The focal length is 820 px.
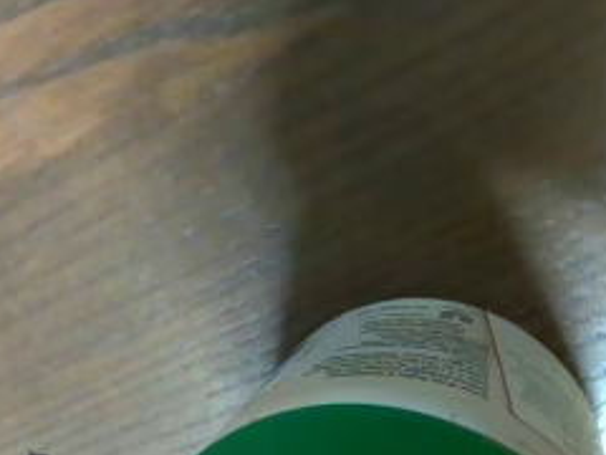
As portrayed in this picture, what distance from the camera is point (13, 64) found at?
175 millimetres

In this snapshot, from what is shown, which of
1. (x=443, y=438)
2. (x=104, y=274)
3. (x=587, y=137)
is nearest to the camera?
(x=443, y=438)

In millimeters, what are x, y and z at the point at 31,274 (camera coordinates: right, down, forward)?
(-59, 10, 181)

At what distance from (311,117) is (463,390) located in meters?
0.073

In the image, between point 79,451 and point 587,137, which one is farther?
point 79,451

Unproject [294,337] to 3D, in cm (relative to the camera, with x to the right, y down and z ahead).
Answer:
(-0.2, 2.2, 16.7)

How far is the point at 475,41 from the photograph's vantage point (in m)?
0.150

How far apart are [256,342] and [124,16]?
71 millimetres

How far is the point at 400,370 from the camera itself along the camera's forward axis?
10.8 centimetres

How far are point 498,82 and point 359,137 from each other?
0.028 metres

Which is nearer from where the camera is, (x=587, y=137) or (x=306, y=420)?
(x=306, y=420)

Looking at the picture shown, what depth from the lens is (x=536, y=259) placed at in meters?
0.152

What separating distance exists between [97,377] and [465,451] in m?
0.113

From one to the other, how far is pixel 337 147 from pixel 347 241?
0.018 m

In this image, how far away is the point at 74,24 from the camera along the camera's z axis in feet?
0.557

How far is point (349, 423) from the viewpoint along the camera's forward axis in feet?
0.292

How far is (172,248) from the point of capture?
0.171 m

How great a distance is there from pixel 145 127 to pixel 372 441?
4.01 inches

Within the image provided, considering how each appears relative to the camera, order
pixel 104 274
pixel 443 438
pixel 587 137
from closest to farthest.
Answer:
pixel 443 438
pixel 587 137
pixel 104 274

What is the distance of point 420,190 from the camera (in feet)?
0.513

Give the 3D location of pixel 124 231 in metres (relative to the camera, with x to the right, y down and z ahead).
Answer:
(-0.037, 0.001, 0.174)

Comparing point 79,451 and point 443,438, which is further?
point 79,451

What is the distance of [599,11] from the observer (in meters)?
0.143
